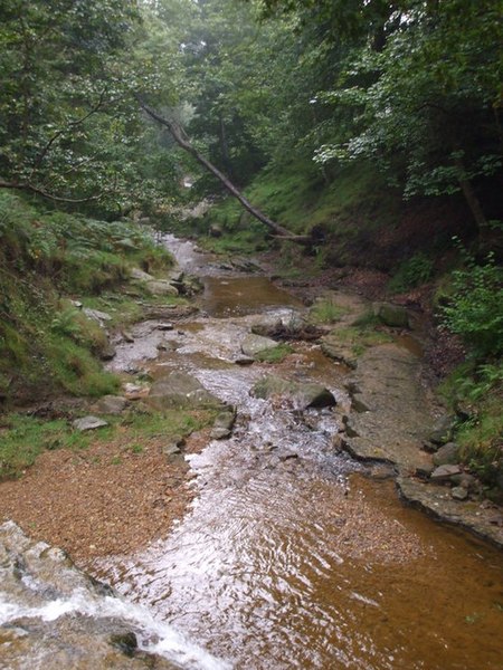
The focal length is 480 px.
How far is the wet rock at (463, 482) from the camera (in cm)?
564.3
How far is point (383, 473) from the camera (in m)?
6.301
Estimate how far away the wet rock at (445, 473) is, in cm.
585.2
